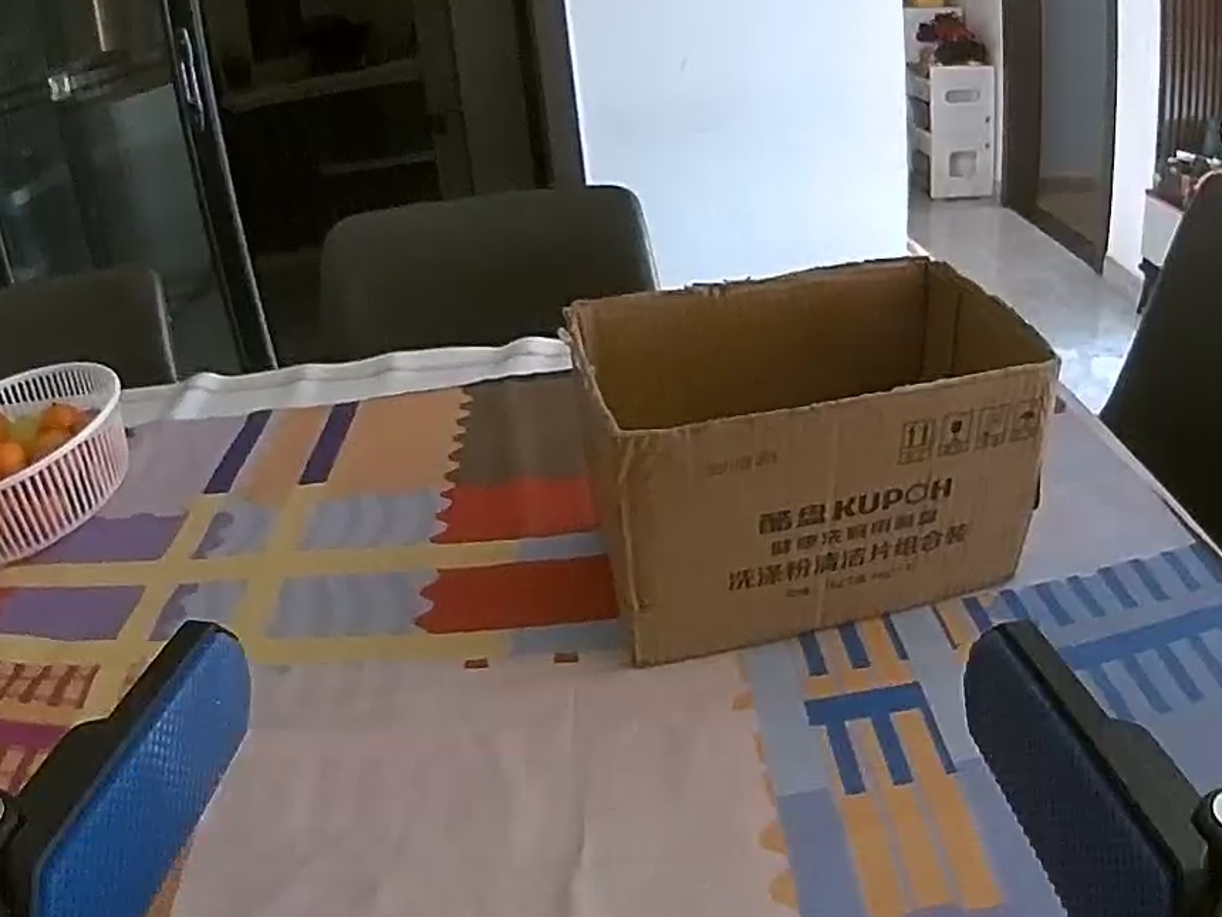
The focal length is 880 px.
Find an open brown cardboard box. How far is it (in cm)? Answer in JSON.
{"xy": [817, 467], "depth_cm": 39.7}
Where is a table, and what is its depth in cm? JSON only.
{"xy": [488, 788], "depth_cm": 38.5}
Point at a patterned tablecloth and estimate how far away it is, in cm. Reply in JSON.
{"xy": [561, 779], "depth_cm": 38.7}
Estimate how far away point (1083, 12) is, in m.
2.925
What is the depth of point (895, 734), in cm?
38.5
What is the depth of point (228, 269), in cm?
173.0
